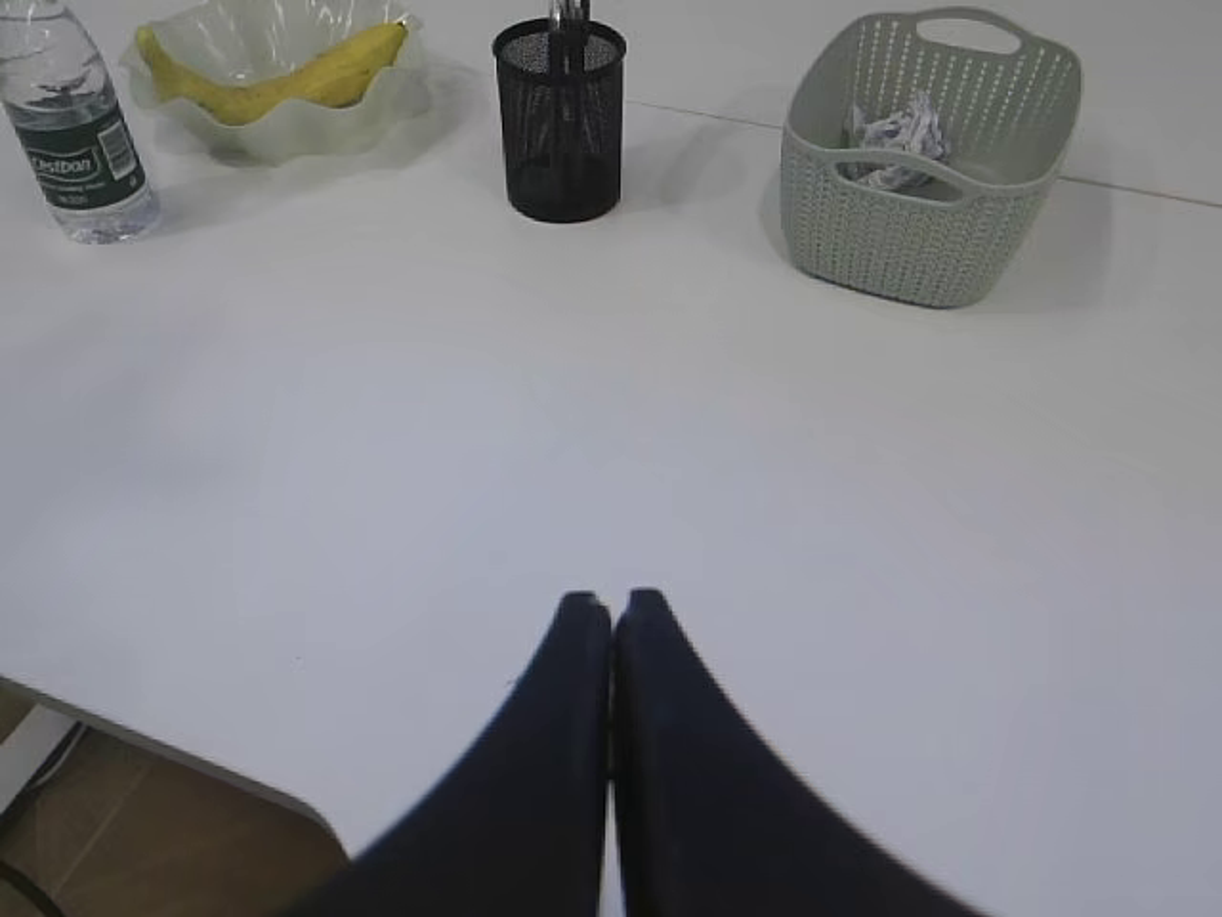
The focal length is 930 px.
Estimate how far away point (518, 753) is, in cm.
8.0
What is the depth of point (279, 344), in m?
0.532
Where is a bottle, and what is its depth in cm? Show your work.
Pixel: (58, 90)
Edges: (20, 140), (114, 98)
Size in pixels = √((114 - 20)² + (140 - 98)²) = 103 px
Real size ≈ 5.9 cm
Distance = focal length · real size / size in pixels = 930 · 5.9 / 103 = 53.3 cm
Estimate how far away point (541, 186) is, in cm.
61.0
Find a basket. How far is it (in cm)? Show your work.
Pixel: (930, 247)
Edges: (791, 106), (1046, 192)
Size in pixels = √((1046 - 791)² + (192 - 106)²) = 269 px
Real size ≈ 15.7 cm
Distance = focal length · real size / size in pixels = 930 · 15.7 / 269 = 54.3 cm
